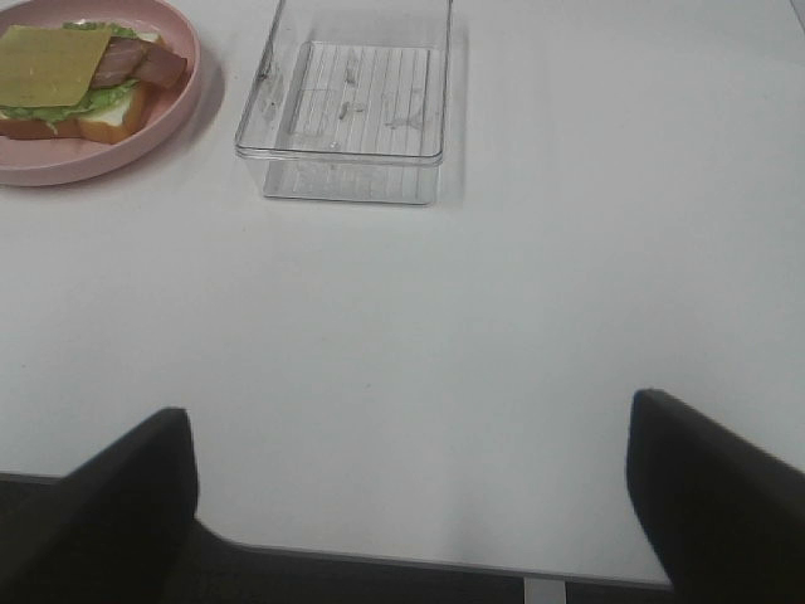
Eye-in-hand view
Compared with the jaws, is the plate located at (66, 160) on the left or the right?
left

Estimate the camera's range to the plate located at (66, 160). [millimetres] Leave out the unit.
443

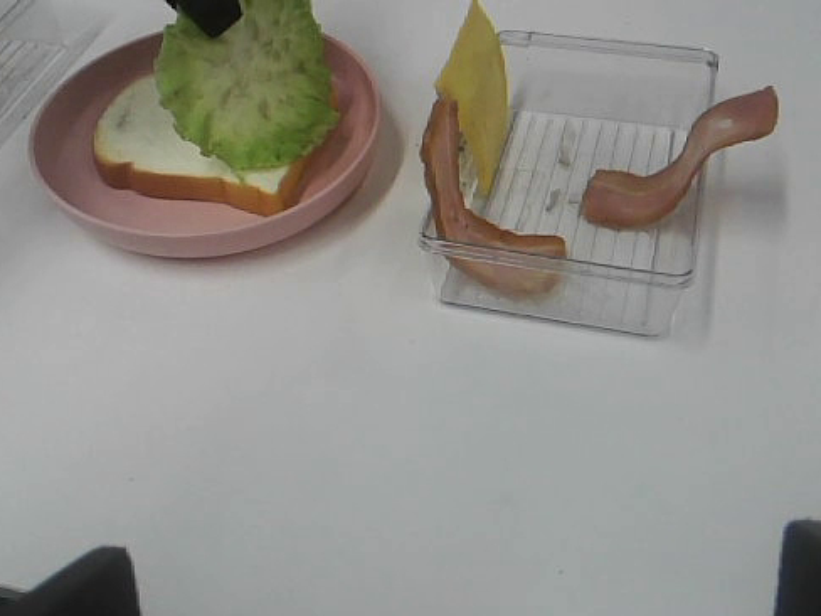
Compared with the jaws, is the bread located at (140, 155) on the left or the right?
left

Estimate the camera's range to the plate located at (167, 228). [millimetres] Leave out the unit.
472

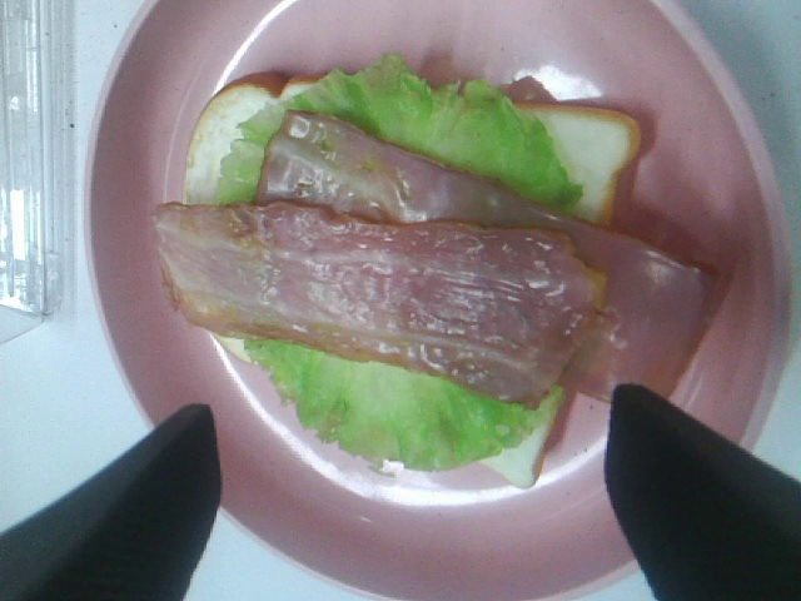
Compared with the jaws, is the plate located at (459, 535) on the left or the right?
right

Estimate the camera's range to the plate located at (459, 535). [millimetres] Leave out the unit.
212

